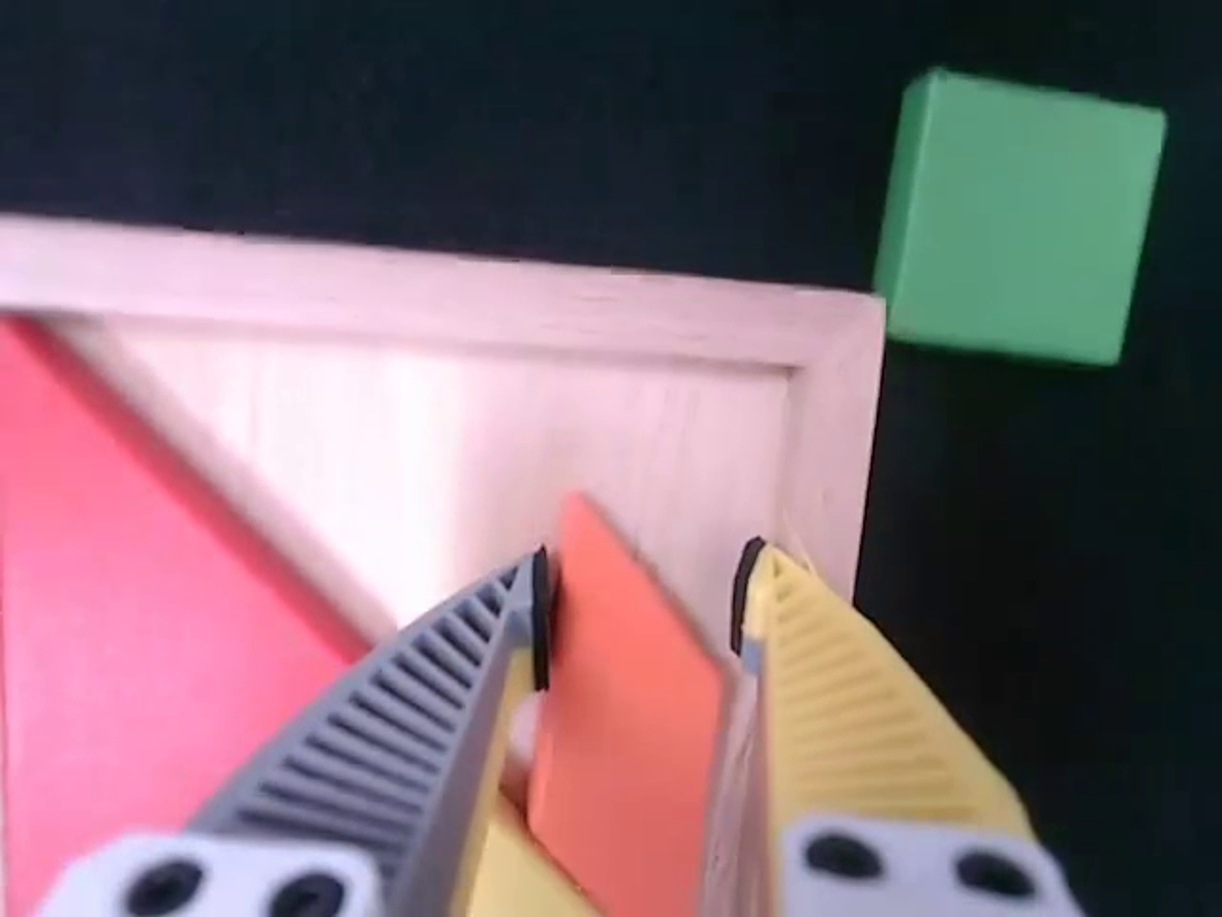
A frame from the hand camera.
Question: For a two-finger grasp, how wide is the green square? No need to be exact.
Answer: around 4 cm

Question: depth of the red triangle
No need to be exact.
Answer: around 12 cm

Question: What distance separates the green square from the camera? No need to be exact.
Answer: around 12 cm

